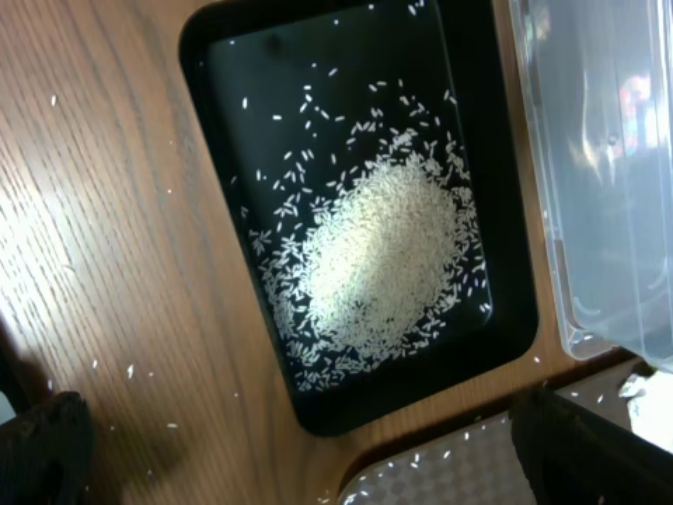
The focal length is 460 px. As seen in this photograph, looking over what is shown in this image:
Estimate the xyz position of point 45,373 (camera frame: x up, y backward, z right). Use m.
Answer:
(-0.079, -0.278, -0.188)

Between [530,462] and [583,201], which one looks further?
[583,201]

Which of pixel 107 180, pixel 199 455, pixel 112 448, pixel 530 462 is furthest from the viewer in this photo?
pixel 199 455

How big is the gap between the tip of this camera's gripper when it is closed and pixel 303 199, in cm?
22.1

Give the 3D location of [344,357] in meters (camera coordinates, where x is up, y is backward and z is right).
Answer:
(-0.077, -0.339, 0.005)

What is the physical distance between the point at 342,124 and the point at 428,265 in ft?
0.398

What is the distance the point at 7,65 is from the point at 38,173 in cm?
6.1

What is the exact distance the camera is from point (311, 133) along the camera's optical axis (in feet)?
0.973

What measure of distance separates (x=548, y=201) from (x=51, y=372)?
37.5 cm

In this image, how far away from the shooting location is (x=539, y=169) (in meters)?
0.354

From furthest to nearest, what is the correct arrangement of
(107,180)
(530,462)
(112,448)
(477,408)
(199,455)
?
(477,408) → (199,455) → (112,448) → (107,180) → (530,462)

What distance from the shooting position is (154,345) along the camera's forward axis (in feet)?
0.973

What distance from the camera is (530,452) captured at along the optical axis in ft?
0.304

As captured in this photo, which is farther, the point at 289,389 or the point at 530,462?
the point at 289,389

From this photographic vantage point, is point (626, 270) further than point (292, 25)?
Yes

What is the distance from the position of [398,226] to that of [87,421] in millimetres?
263

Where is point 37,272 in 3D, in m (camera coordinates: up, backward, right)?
(-0.012, -0.265, -0.185)

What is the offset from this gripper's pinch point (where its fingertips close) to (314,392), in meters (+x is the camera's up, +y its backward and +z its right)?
(-0.070, -0.243, -0.008)

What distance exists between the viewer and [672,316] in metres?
0.293

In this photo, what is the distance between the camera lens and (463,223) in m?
0.346

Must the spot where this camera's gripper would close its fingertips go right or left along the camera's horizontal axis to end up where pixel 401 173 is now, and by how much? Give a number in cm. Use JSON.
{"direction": "right", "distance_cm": 5.4}

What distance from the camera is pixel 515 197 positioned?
31.8cm

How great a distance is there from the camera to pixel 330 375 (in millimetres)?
339

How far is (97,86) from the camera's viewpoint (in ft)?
0.836

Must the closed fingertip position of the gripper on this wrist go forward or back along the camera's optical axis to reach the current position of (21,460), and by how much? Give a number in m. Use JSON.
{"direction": "back", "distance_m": 0.026}

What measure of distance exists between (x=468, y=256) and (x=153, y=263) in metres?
0.228

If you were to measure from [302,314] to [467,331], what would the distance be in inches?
5.40
